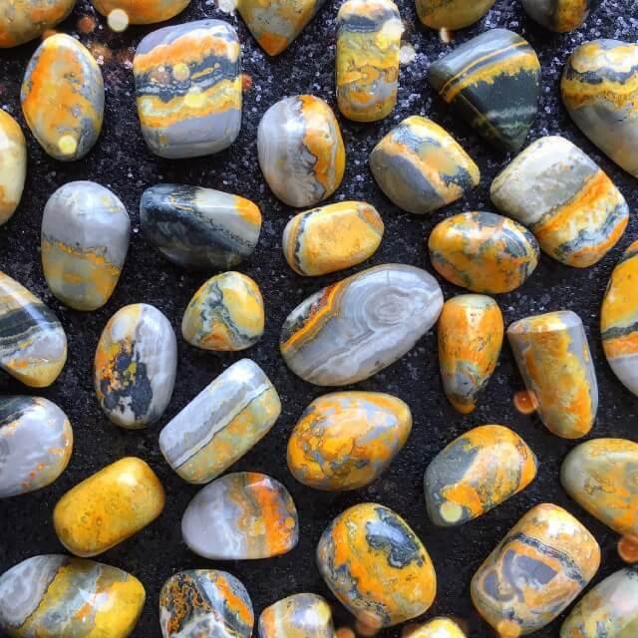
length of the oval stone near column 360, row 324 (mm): 35
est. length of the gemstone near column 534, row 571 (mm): 28
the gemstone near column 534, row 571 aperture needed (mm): 19
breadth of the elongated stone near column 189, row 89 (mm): 21
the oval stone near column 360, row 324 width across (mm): 20
